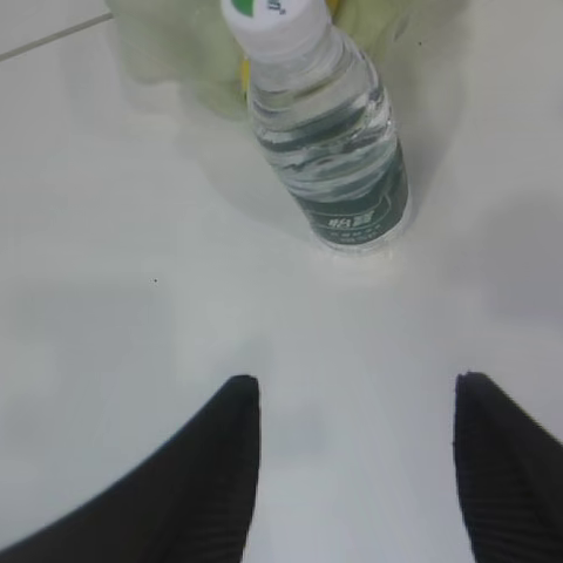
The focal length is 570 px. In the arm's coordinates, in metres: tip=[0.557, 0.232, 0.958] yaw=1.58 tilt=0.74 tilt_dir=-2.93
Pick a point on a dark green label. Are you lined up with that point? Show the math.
Dark green label: at (353, 222)
Spot straight below the gripper: (414, 450)
Error right in the image ≈ -0.023 m
Error up in the image ≈ 0.105 m
Image right, in the arm's axes = (cos(yaw), sin(yaw)) = (cos(1.58), sin(1.58)) = (-0.009, 1.000)
Image up, in the arm's axes = (-sin(yaw), cos(yaw)) = (-1.000, -0.009)
Move = error right × image right + error up × image up = -0.023 × (-0.009, 1.000) + 0.105 × (-1.000, -0.009) = (-0.105, -0.024) m
Goal = tip + move = (0.557, 0.232) + (-0.105, -0.024) = (0.452, 0.208) m
Length of the move = √((-0.105)² + (-0.024)²) = 0.108 m
Lined up (within 0.02 m)? 0.108 ≥ 0.02, so no
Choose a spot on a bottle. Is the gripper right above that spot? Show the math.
Bottle: at (319, 108)
Spot straight below the gripper: (414, 450)
Error right in the image ≈ -0.023 m
Error up in the image ≈ 0.117 m
Image right, in the arm's axes = (cos(yaw), sin(yaw)) = (cos(1.58), sin(1.58)) = (-0.009, 1.000)
Image up, in the arm's axes = (-sin(yaw), cos(yaw)) = (-1.000, -0.009)
Move = error right × image right + error up × image up = -0.023 × (-0.009, 1.000) + 0.117 × (-1.000, -0.009) = (-0.117, -0.024) m
Goal = tip + move = (0.557, 0.232) + (-0.117, -0.024) = (0.440, 0.208) m
Length of the move = √((-0.117)² + (-0.024)²) = 0.119 m
Lined up (within 0.02 m)? 0.119 ≥ 0.02, so no
